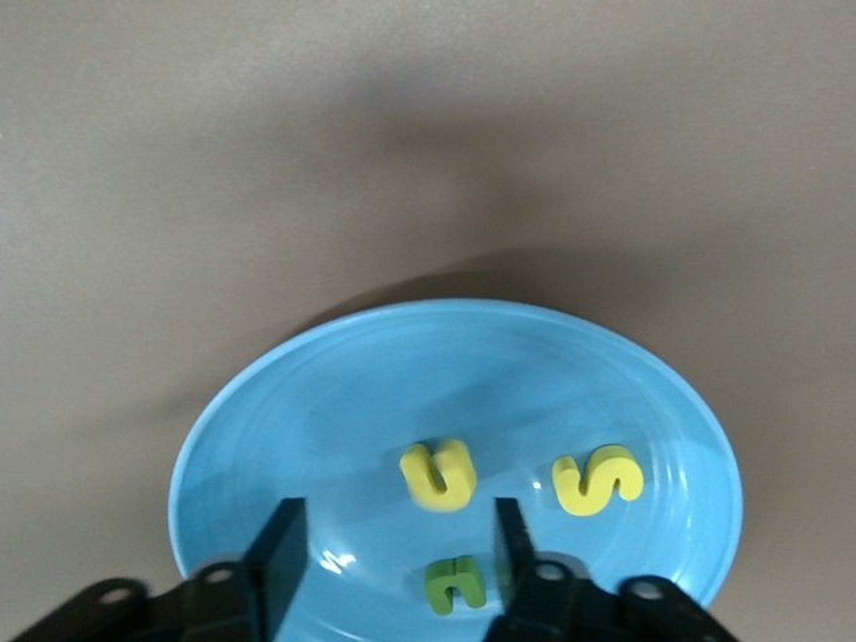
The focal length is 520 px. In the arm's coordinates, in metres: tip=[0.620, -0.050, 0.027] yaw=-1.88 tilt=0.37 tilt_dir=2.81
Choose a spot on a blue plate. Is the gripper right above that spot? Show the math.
Blue plate: at (335, 401)
Going straight down, the gripper lands at: (402, 479)
Offset right in the picture ≈ -0.020 m
Offset up in the picture ≈ 0.031 m
Picture right, in the arm's axes = (cos(yaw), sin(yaw)) = (cos(-1.88), sin(-1.88)) = (-0.304, -0.953)
Picture up, in the arm's axes = (-sin(yaw), cos(yaw)) = (0.953, -0.304)
Move = offset right × picture right + offset up × picture up = -0.020 × (-0.304, -0.953) + 0.031 × (0.953, -0.304) = (0.036, 0.010) m
Goal = tip + move = (0.620, -0.050) + (0.036, 0.010) = (0.656, -0.040) m
Length of the move = √(0.036² + 0.010²) = 0.037 m
Lined up (within 0.02 m)? 0.037 ≥ 0.02, so no
